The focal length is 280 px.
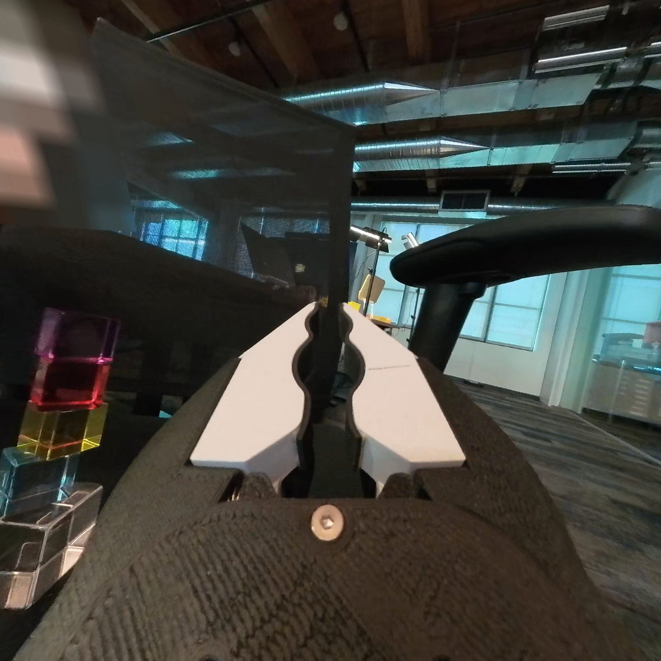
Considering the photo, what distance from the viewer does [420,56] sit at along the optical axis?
2544 millimetres

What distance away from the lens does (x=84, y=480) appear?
22.3 cm

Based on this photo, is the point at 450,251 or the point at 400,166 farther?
the point at 400,166

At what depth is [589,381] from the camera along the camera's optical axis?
13.083 ft

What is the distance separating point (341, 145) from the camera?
524mm

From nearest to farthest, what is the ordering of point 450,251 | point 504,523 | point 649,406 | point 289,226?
point 504,523 < point 450,251 < point 289,226 < point 649,406

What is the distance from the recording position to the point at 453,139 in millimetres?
3074

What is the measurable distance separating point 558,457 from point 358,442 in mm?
2500

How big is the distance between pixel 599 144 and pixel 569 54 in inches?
41.71

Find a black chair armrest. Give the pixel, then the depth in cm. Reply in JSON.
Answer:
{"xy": [518, 250], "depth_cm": 20.6}

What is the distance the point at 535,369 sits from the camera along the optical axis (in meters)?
4.477

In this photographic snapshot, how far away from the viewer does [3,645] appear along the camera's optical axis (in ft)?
0.375

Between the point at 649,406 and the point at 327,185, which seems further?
the point at 649,406

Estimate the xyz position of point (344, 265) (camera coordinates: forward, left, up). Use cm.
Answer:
(48.9, -2.4, 11.5)

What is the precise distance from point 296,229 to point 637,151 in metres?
4.188

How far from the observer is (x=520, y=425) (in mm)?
2553

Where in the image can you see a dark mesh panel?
[232,161]

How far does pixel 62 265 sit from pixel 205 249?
174mm

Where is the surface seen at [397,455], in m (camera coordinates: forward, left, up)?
(0.065, -0.016, -0.029)
